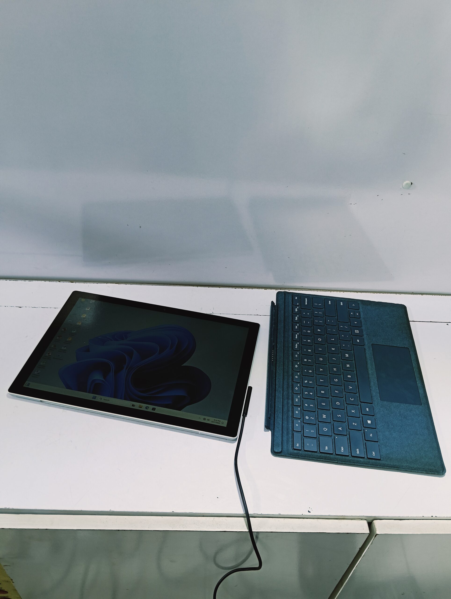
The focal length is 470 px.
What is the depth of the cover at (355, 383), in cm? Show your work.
Edge pixels: (357, 299), (357, 466)
Actual span ~ 23.3 cm
Apparent span = 466 - 299 = 167 px
Distance from the camera = focal length * actual span / apparent span = 470 * 23.3 / 167 = 65.6 cm
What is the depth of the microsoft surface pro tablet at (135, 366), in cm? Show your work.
Edge pixels: (36, 346), (247, 388)
Actual span ~ 29.5 cm
Apparent span = sqrt((247 - 36)**2 + (388 - 346)**2) = 215 px
Distance from the camera = focal length * actual span / apparent span = 470 * 29.5 / 215 = 64.5 cm
